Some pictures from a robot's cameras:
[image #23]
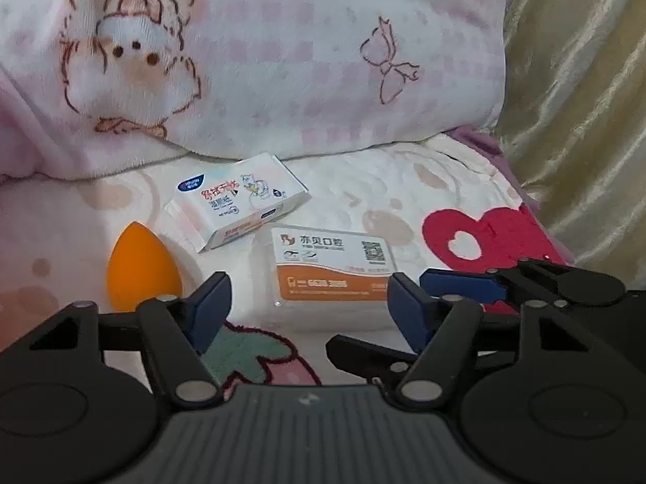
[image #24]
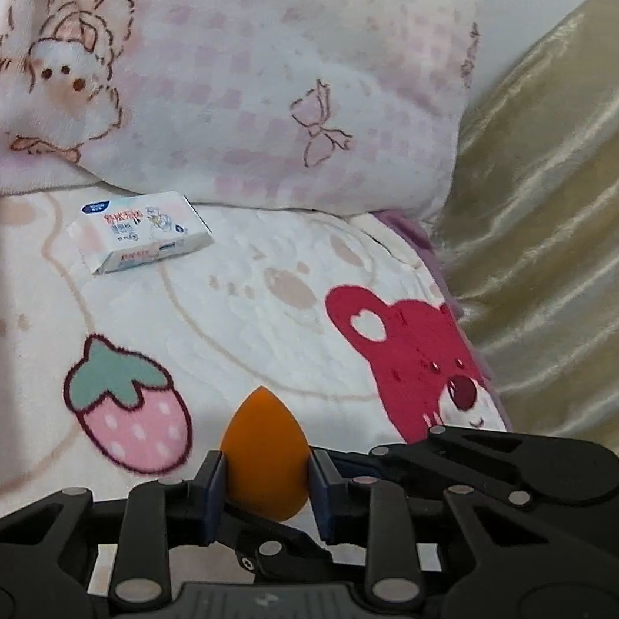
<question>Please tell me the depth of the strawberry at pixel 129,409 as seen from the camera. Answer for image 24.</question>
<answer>22.6 cm</answer>
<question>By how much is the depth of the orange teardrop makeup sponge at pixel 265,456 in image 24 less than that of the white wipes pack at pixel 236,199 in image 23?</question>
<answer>8.4 cm</answer>
